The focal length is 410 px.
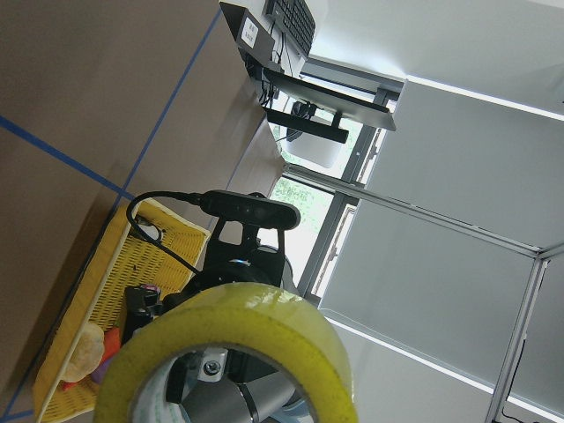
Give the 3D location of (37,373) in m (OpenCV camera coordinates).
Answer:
(-0.396, 0.260, 0.660)

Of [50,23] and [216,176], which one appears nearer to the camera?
[50,23]

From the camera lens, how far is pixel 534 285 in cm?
125.2

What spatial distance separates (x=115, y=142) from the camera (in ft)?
2.101

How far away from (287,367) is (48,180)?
1.670 ft

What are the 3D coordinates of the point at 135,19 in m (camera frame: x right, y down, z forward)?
(-0.211, -0.279, 0.589)

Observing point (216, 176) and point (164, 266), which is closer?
point (164, 266)

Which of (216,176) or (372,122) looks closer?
(216,176)

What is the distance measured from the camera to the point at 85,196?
24.53 inches

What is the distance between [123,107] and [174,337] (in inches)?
21.55

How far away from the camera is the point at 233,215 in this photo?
357mm

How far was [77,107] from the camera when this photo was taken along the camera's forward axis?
1.804 ft

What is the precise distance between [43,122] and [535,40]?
7.748 feet

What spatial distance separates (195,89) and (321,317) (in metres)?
0.693

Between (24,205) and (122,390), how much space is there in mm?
448

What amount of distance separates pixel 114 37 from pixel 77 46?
0.213ft

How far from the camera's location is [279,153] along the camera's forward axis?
1429 mm

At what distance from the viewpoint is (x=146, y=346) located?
0.172m

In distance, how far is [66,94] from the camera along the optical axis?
1.726ft

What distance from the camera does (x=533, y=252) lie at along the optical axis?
50.63 inches

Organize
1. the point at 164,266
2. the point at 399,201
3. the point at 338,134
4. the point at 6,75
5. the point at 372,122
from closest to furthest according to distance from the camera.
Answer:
the point at 6,75 < the point at 164,266 < the point at 372,122 < the point at 338,134 < the point at 399,201

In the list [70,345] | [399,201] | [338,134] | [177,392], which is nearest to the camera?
[177,392]

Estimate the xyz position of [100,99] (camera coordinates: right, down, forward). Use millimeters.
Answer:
(-258, -162, 582)
